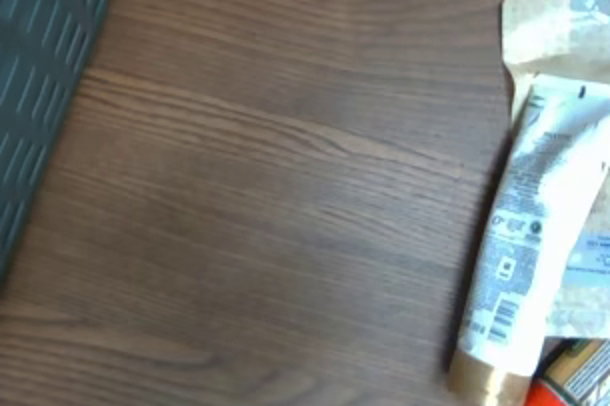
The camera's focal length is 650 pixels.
Moving sideways at a steady speed, the white tube would exit the picture quickest by heading which way, left or right? Right.
In which direction, left or right, would the white tube travel across the frame if it were brought toward the middle? Left.
